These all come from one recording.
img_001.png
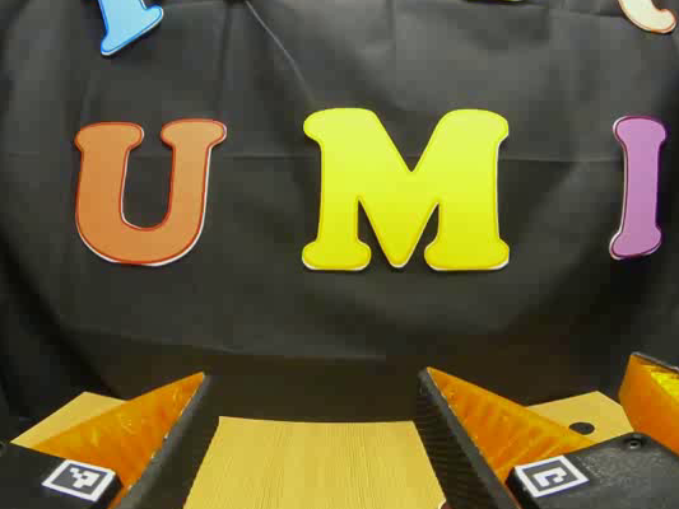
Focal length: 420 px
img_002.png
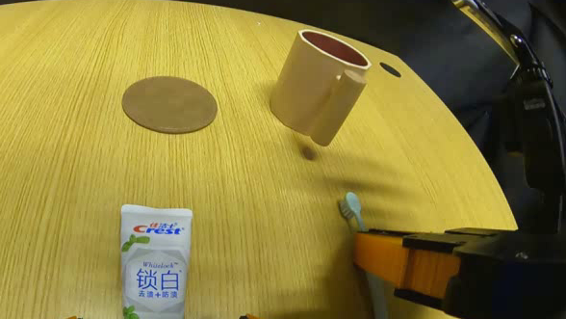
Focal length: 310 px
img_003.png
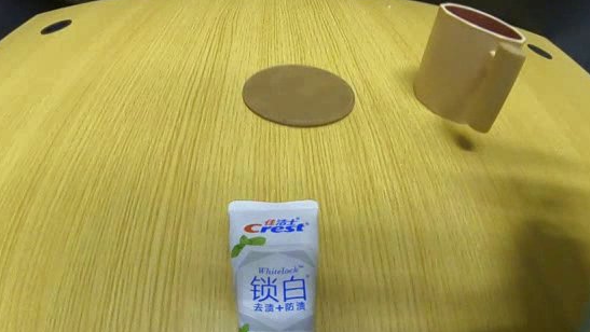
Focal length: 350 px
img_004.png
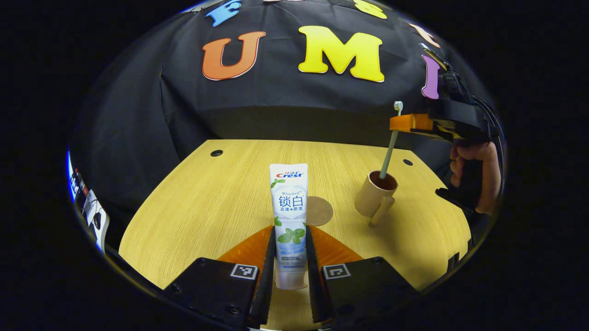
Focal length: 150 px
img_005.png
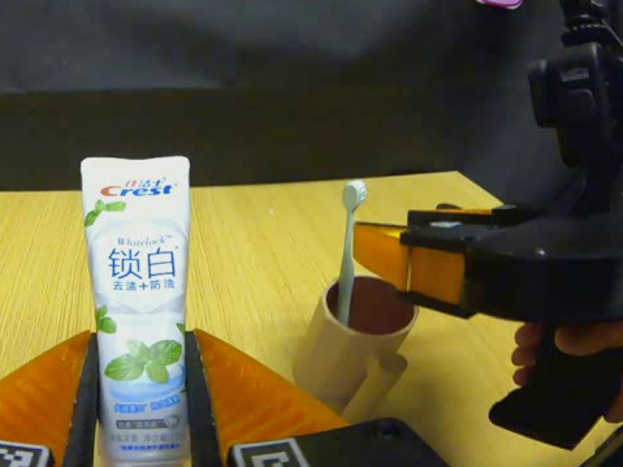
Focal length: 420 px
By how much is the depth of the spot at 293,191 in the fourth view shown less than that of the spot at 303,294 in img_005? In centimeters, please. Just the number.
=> 31.0
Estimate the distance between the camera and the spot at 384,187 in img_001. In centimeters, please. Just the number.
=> 65.8
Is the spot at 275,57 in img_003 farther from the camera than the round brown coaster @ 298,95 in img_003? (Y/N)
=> Y
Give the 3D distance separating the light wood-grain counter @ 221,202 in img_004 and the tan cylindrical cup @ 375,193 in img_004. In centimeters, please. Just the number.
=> 34.9
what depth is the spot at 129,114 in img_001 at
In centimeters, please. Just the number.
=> 64.4
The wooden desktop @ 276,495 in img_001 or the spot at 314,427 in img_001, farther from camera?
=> spot at 314,427 in img_001
